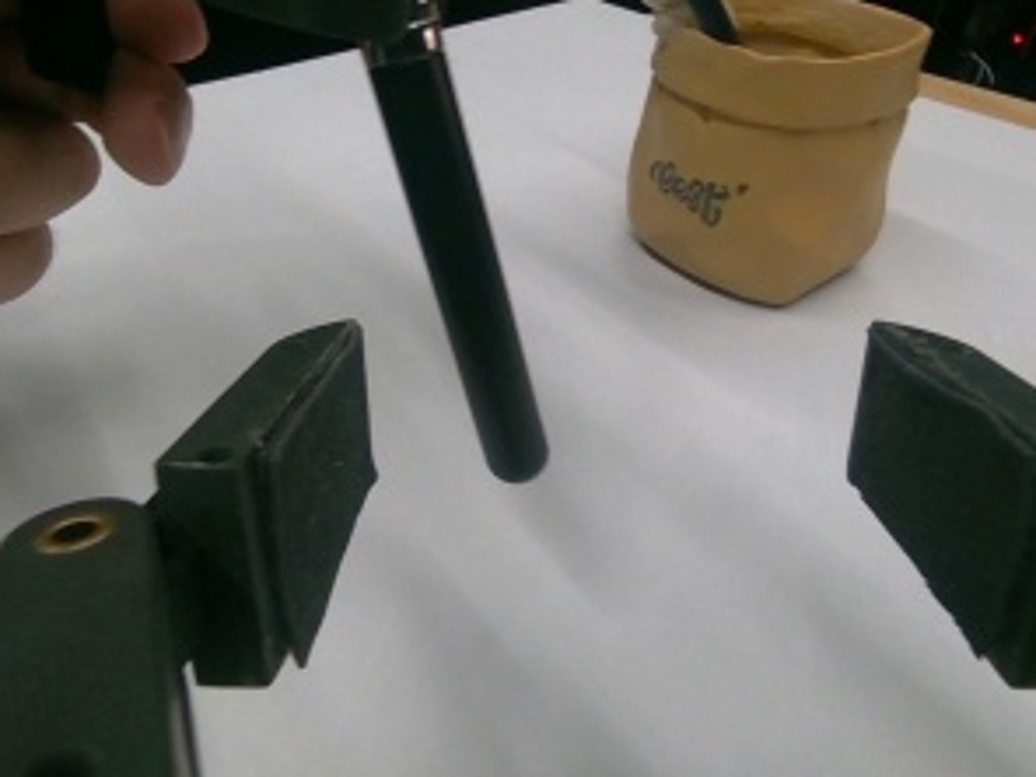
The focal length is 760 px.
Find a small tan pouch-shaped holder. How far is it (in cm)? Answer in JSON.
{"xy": [778, 110], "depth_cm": 20.2}
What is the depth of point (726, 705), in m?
0.14
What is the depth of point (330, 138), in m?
0.35
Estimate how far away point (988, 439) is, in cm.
7.6
